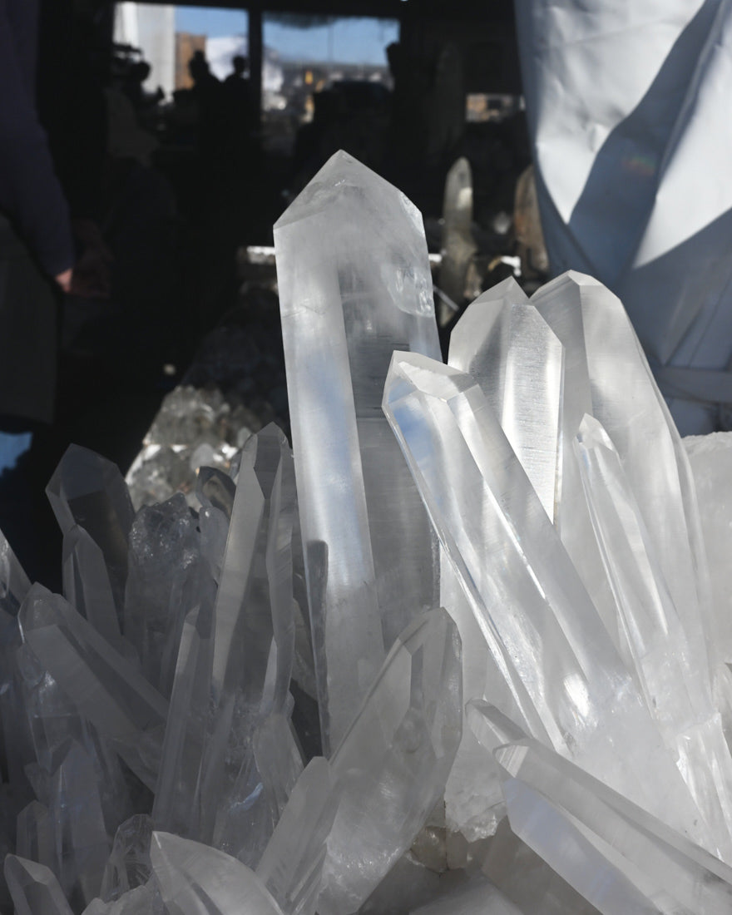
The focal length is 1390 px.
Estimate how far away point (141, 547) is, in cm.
79.0
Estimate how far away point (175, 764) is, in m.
0.718
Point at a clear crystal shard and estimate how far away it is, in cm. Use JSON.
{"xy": [348, 427], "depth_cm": 72.2}
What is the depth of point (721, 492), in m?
0.789
